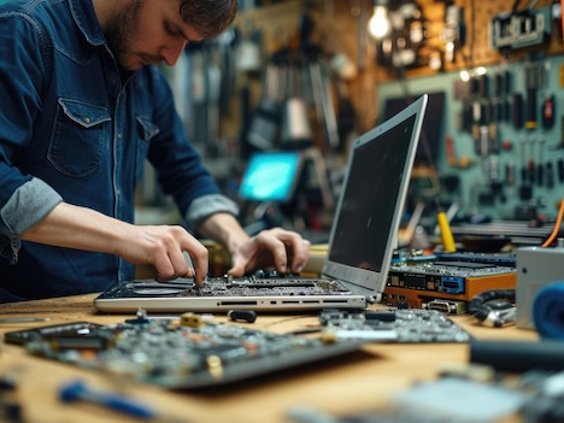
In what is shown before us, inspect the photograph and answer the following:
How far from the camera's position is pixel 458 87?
3.02 metres

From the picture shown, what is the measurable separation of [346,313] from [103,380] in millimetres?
472

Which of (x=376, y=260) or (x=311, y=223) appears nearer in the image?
(x=376, y=260)

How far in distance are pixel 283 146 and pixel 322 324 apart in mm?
3042

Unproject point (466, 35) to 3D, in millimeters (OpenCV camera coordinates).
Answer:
(885, -843, 3002)

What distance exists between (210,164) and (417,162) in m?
1.86

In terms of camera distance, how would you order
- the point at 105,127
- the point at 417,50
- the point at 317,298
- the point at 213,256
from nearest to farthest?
the point at 317,298 < the point at 105,127 < the point at 213,256 < the point at 417,50

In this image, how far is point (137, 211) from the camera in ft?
14.7

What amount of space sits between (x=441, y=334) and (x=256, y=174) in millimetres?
2754

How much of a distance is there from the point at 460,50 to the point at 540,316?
2416 millimetres

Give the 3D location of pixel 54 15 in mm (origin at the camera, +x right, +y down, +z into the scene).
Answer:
(-536, -463, 1462)

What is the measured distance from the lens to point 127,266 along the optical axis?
170 centimetres

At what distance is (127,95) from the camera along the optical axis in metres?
1.71

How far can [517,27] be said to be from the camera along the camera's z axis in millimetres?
2655

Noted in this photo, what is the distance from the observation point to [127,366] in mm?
666

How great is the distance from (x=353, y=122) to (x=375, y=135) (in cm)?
233

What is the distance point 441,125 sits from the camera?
3.12 meters

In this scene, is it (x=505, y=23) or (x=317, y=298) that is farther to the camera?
(x=505, y=23)

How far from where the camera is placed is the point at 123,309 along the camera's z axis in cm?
112

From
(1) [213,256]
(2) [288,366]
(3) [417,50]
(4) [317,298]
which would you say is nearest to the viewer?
(2) [288,366]

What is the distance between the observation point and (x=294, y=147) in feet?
12.8

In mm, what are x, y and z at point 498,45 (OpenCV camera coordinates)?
(954, -734, 2769)

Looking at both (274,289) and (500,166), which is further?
(500,166)
